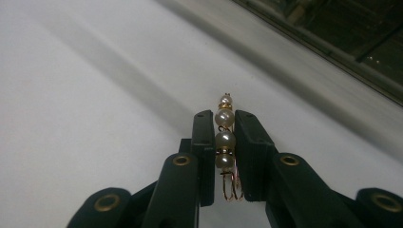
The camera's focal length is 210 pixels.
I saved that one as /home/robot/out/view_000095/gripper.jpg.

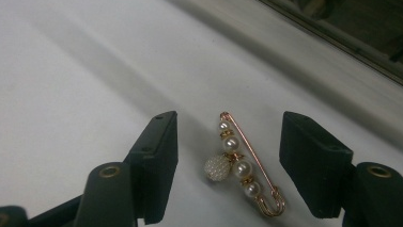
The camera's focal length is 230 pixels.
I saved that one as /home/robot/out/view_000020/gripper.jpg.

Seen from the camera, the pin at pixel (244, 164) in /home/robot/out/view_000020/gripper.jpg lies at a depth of 112 mm.
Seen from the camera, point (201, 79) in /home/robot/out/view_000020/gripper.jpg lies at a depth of 137 mm.
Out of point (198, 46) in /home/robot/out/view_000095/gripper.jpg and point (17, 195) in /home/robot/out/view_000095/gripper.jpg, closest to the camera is point (17, 195) in /home/robot/out/view_000095/gripper.jpg.
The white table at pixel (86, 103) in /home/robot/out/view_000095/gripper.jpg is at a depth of 131 mm.
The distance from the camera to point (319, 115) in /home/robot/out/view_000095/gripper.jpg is 134 mm.
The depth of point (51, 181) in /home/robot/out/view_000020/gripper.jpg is 116 mm.
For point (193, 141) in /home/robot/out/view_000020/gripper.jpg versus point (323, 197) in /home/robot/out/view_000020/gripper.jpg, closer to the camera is point (323, 197) in /home/robot/out/view_000020/gripper.jpg.
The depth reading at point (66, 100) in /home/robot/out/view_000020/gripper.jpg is 133 mm.
